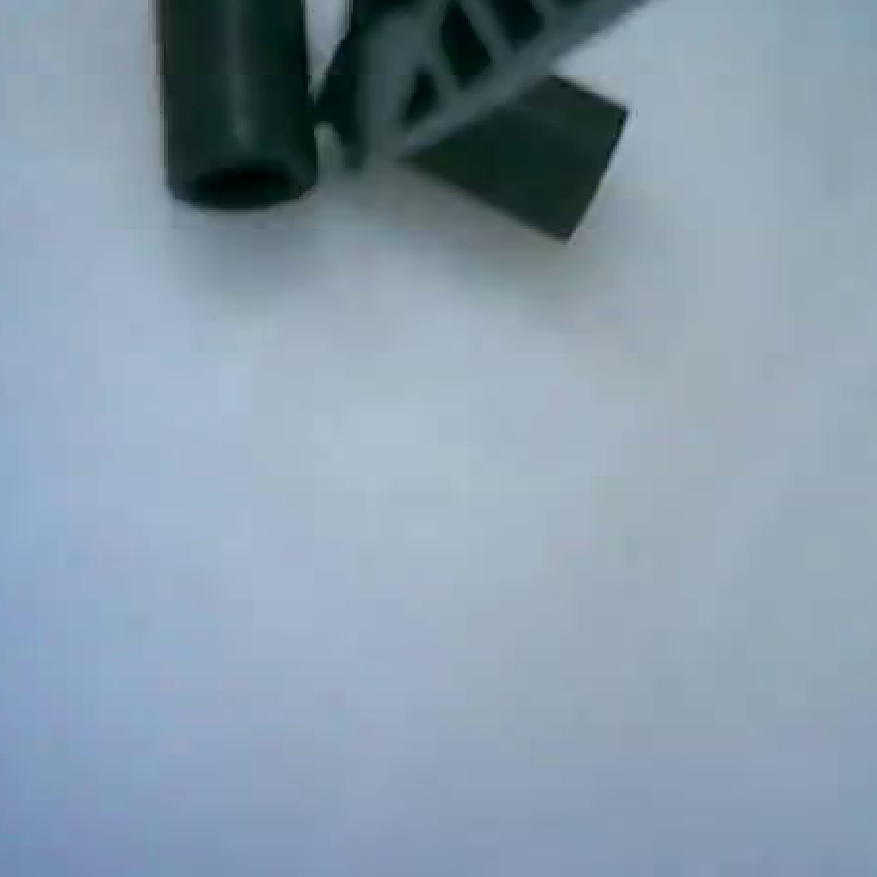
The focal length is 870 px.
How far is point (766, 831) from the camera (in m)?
0.279
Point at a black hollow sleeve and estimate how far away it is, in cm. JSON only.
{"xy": [228, 8], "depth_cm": 19.7}
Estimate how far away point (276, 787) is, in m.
0.269
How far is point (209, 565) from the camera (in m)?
0.261
